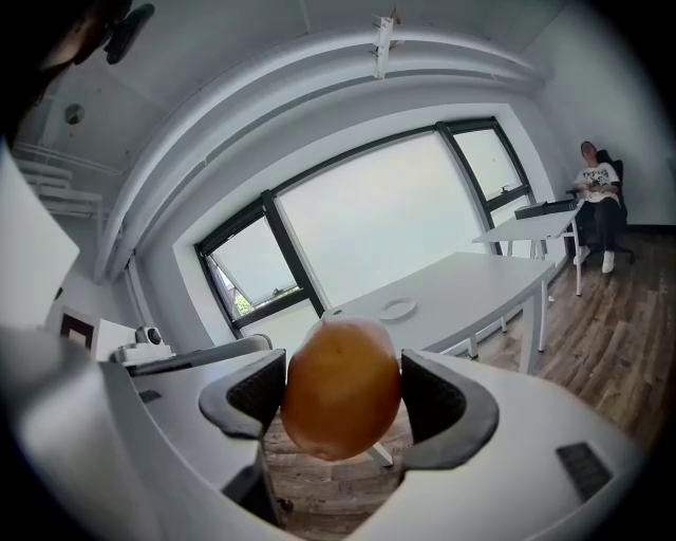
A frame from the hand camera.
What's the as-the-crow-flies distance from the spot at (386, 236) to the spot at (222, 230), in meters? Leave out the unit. 1.42
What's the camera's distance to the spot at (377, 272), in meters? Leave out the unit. 1.25
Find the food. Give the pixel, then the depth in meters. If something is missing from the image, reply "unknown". (342, 384), 0.08 m
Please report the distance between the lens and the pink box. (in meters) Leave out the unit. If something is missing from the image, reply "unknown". unknown
